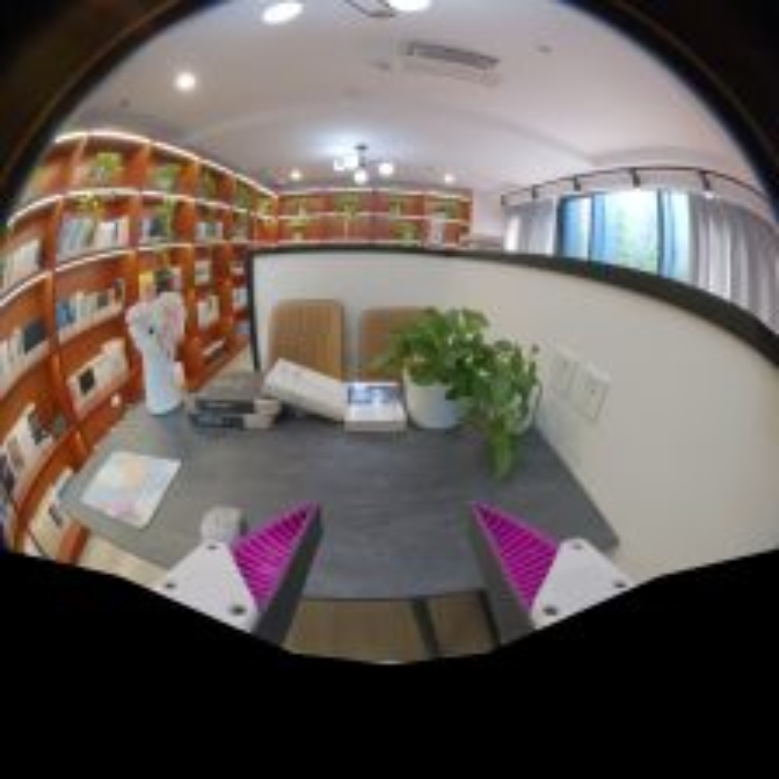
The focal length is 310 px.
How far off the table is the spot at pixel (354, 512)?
Approximately 0.0cm.

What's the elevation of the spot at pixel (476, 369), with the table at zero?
Approximately 17.7cm.

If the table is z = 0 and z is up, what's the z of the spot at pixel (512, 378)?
Approximately 17.7cm.

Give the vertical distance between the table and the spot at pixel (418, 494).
Approximately 0.0cm.

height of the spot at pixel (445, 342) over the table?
Approximately 22.6cm.

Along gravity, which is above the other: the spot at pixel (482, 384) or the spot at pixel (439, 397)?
The spot at pixel (482, 384).

